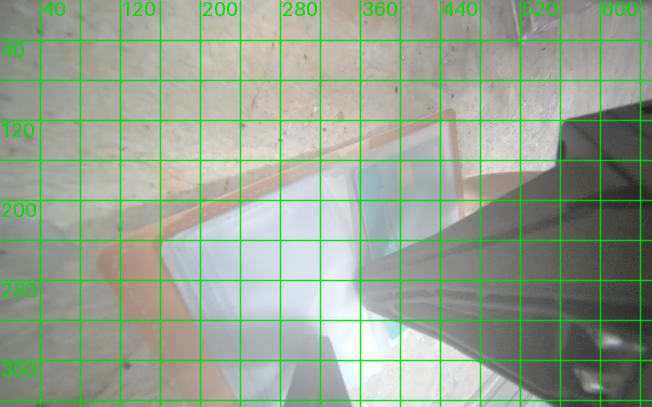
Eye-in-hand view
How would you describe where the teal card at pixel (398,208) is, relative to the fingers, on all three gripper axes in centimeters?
right 4.5, up 3.8, forward 4.6
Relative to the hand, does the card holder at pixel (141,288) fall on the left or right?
left
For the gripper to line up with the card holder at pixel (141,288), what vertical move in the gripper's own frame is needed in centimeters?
up 3.7
